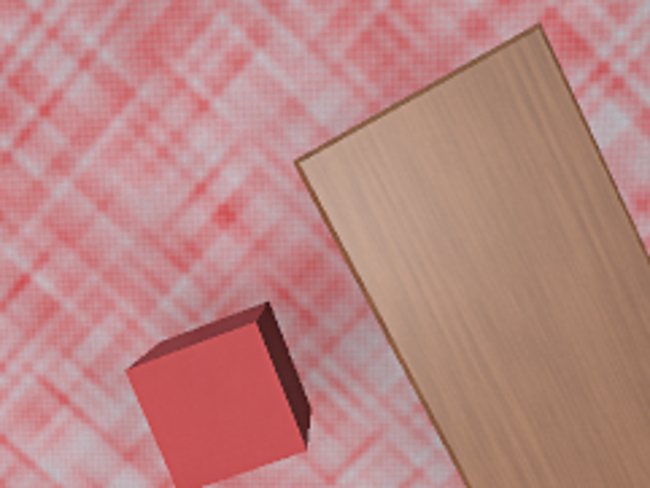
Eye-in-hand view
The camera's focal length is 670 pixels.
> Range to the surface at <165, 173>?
15.3 centimetres from the camera.
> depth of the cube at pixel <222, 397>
The depth is 12.8 centimetres.
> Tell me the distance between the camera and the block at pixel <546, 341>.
Approximately 11.8 centimetres.
